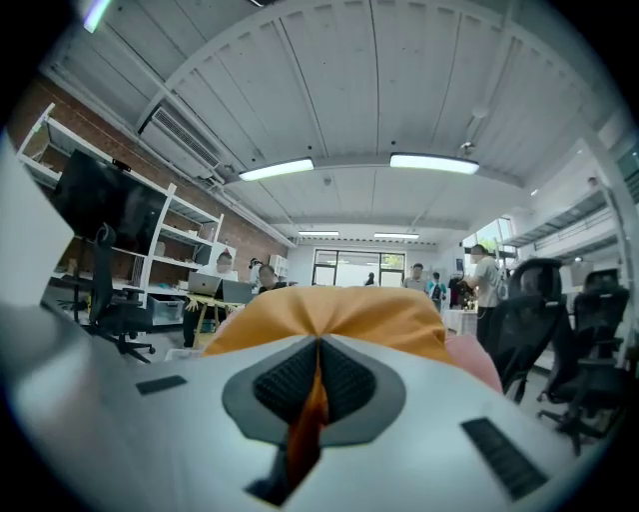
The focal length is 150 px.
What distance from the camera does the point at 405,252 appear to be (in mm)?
5134

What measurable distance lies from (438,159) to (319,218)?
131.32 inches

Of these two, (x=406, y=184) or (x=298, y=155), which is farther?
(x=406, y=184)

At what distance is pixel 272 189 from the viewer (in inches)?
125.76

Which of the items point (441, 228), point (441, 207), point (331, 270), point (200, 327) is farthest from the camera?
point (331, 270)

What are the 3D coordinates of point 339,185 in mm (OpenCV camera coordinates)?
(386, -1472, 2903)

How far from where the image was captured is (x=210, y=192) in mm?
2607

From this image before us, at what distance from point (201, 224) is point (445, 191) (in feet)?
16.392

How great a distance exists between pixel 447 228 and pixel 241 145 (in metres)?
5.120

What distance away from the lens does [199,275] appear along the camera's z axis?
4.032 feet

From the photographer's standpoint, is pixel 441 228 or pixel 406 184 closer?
pixel 406 184

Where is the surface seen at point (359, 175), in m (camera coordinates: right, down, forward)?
(0.718, -1.517, 2.552)

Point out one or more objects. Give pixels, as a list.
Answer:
- cushion [328, 310]

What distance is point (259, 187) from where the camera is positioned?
123.03 inches

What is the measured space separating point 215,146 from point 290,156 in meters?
1.277

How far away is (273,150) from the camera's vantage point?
6.844 ft

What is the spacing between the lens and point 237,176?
8.677ft

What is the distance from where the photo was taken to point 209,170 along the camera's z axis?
6.775 ft
